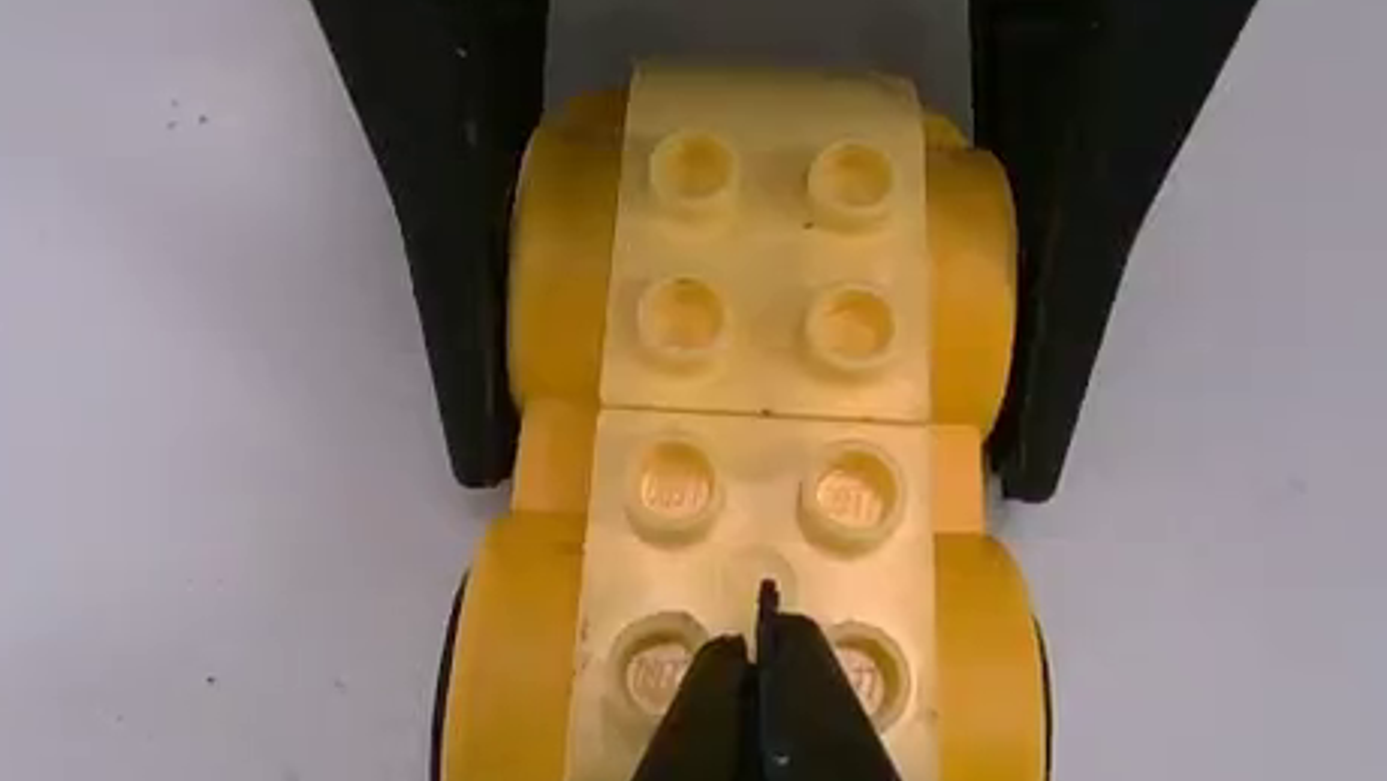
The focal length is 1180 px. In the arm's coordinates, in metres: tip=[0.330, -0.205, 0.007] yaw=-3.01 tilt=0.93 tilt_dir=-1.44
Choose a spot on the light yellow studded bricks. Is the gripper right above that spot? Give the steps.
Light yellow studded bricks: pixel (779, 357)
Going straight down, the gripper lands at: (762, 742)
Error right in the image: about 0.001 m
Error up in the image: about 0.031 m
Image right, in the arm's axes = (cos(yaw), sin(yaw)) = (cos(-3.01), sin(-3.01)) = (-0.991, -0.131)
Image up, in the arm's axes = (-sin(yaw), cos(yaw)) = (0.131, -0.991)
Move = error right * image right + error up * image up = 0.001 * (-0.991, -0.131) + 0.031 * (0.131, -0.991) = (0.003, -0.031) m
Goal = tip + move = (0.330, -0.205) + (0.003, -0.031) = (0.333, -0.236) m
Distance to move = sqrt(0.003^2 + (-0.031)^2) = 0.031 m
Lined up (within 0.02 m)? 0.031 >= 0.02, so no
